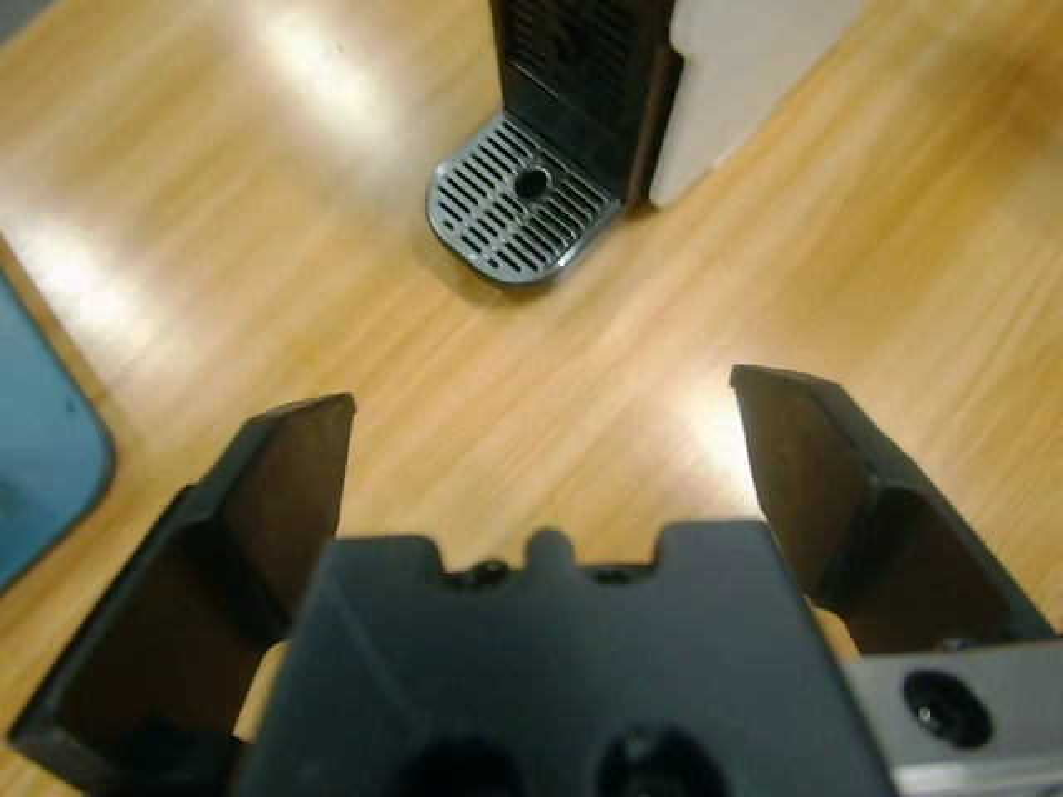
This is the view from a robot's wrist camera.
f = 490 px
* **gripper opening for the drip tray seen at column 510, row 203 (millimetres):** 83
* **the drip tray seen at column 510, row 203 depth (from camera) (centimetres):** 24.7
